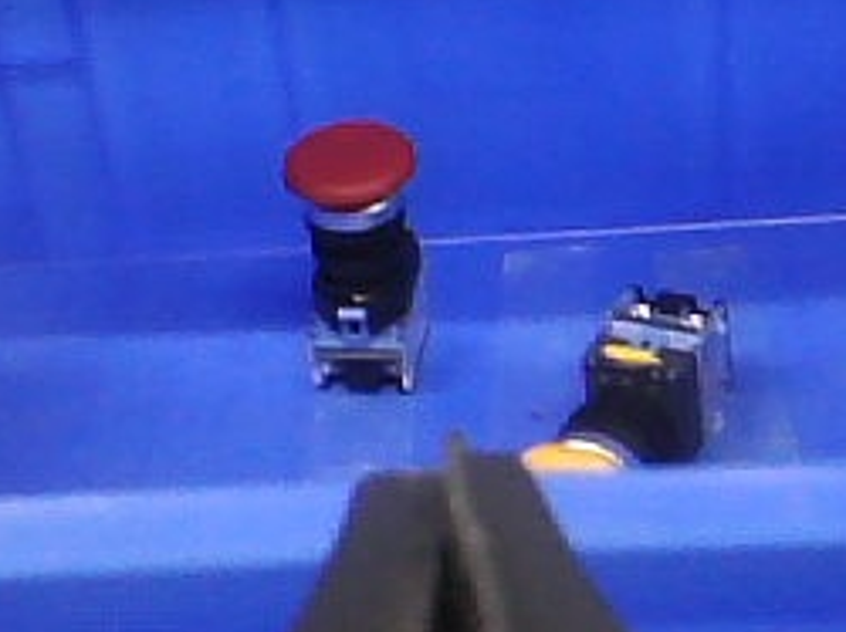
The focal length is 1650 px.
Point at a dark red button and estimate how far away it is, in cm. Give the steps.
Location: (350, 163)
Opposite edges: (285, 167), (414, 167)
Size in the image = 414 − 285 = 129 px
True size ≈ 3.6 cm
Depth = focal length × true size ÷ size in the image = 1650 × 3.6 ÷ 129 = 46.0 cm
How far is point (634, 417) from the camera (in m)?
0.430
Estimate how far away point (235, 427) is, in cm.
47.8
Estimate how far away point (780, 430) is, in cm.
45.4
